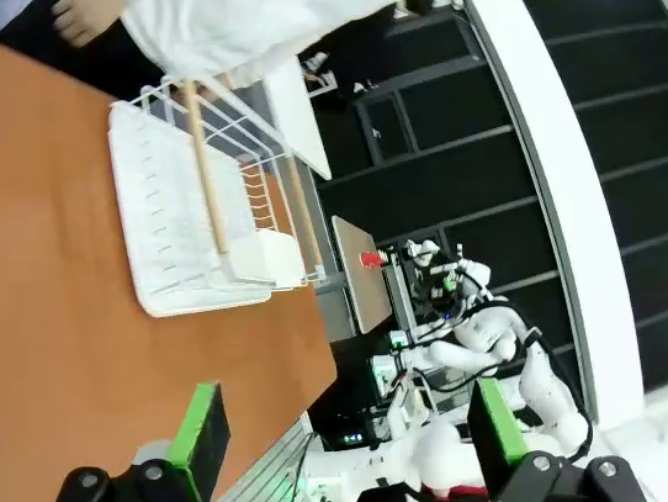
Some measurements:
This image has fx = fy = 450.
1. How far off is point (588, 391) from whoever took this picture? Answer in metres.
Approximately 4.200 m
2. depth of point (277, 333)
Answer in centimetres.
Approximately 92.3 cm
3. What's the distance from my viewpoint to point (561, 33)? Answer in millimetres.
Approximately 4032 mm
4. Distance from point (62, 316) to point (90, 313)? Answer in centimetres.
Approximately 4.3 cm
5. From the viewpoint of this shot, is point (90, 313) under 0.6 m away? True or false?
True
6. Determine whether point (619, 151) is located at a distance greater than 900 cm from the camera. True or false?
False
